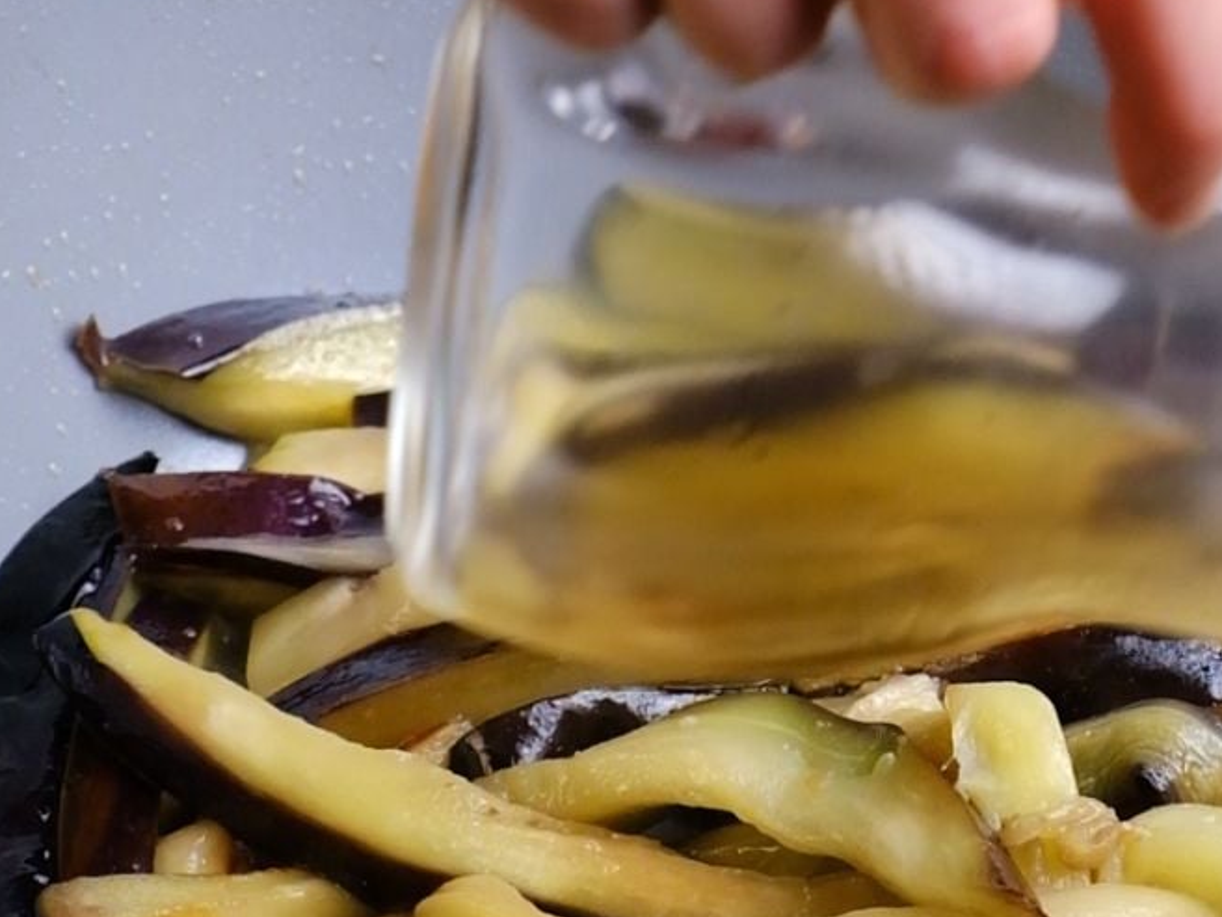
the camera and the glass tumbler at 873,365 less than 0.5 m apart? Yes.
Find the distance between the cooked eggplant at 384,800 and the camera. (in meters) Approximately 0.412 m.
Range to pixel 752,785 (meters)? Approximately 0.410 m.
